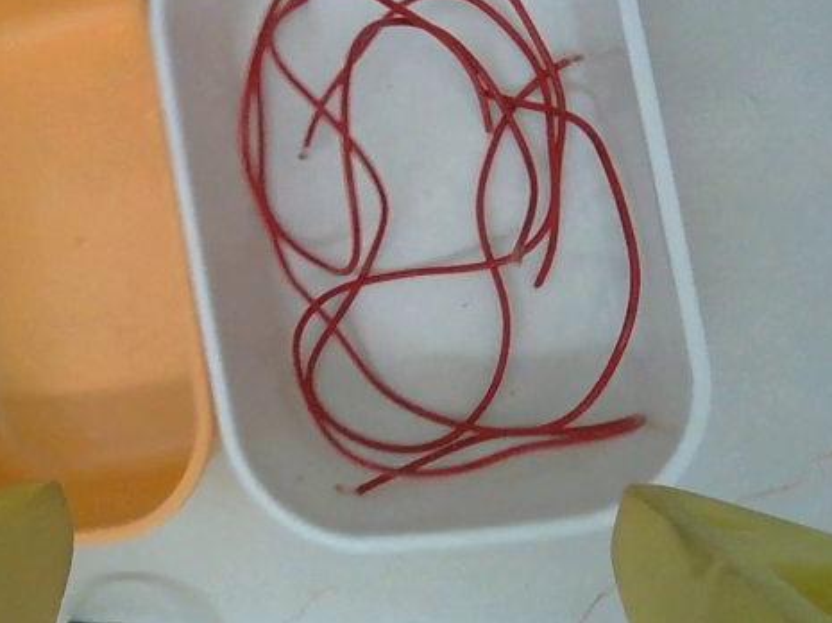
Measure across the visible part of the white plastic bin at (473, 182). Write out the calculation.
True span ~ 16.1 cm
Edges: (188, 233), (665, 148)
Span in the image = sqrt((665 - 188)**2 + (233 - 148)**2) = 485 px
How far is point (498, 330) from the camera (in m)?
0.288
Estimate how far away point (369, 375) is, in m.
0.300
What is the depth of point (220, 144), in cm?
28.6
